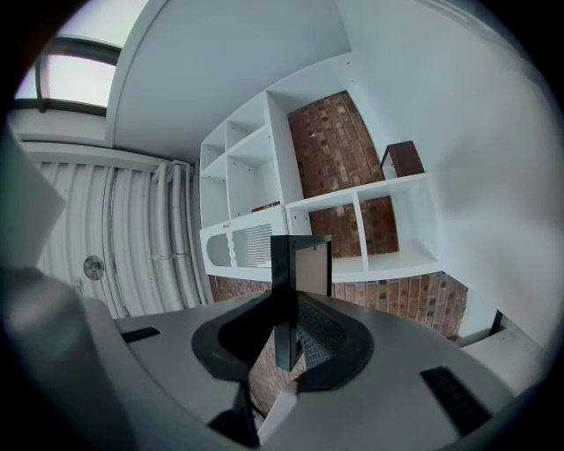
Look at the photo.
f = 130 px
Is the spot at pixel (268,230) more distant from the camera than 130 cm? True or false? false
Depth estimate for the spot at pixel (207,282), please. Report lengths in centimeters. 133 cm
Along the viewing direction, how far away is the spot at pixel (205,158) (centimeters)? 86 cm
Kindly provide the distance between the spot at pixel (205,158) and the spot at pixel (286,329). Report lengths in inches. 45 in
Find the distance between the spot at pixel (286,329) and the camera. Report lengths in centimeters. 10 cm
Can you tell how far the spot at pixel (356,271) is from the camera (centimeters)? 39 cm
